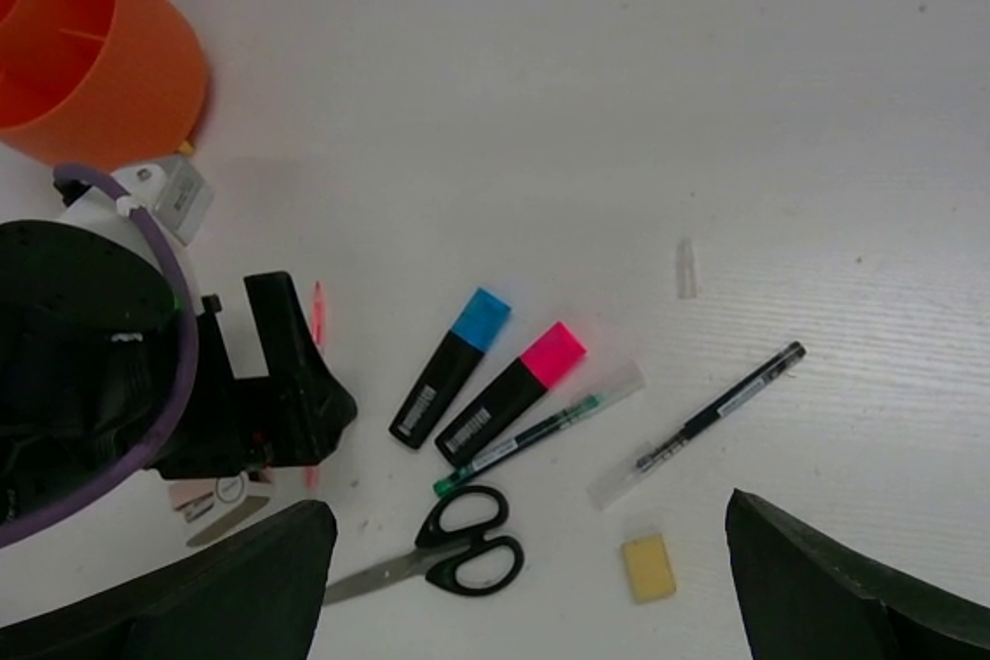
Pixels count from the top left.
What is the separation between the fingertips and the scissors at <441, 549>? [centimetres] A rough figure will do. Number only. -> 27
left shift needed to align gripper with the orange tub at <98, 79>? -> Yes.
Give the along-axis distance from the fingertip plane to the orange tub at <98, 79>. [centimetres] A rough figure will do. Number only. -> 35
